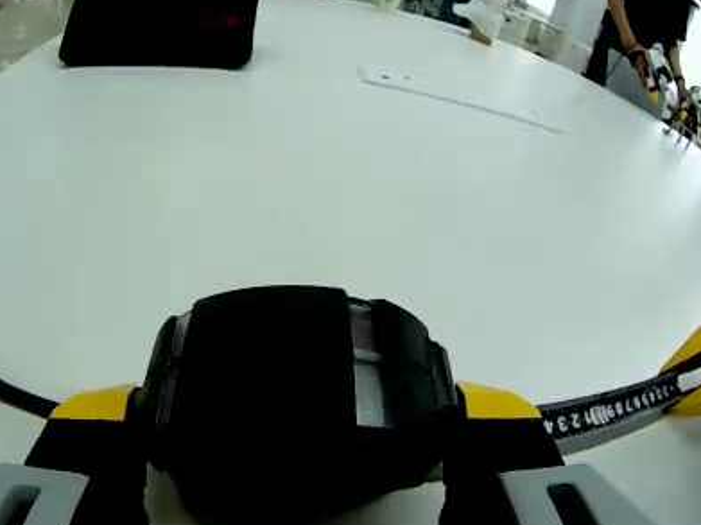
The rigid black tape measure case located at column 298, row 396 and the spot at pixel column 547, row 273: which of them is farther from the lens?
The spot at pixel column 547, row 273.
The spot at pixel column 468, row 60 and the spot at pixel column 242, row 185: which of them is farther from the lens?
The spot at pixel column 468, row 60.
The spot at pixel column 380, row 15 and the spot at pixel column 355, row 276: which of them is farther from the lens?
The spot at pixel column 380, row 15.
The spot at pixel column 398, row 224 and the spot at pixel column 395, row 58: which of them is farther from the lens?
The spot at pixel column 395, row 58.
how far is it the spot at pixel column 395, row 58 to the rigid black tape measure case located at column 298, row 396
Approximately 21.7 in.
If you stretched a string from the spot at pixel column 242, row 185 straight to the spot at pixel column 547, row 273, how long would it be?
Approximately 8.7 in.
